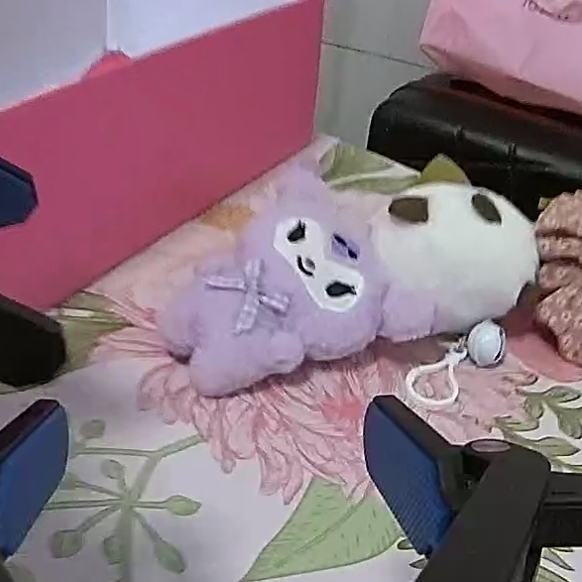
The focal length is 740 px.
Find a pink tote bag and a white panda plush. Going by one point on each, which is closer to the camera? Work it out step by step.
Pink tote bag: at (550, 12), depth ≈ 83.6 cm
White panda plush: at (461, 240), depth ≈ 31.3 cm
Depths: 31.3 < 83.6
Closer: white panda plush
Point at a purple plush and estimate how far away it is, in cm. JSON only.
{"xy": [283, 299], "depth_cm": 30.8}
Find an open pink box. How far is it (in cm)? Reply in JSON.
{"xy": [104, 131], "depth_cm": 33.4}
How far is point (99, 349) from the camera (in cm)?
33.0
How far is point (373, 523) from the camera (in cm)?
25.5
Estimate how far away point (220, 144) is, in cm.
41.7
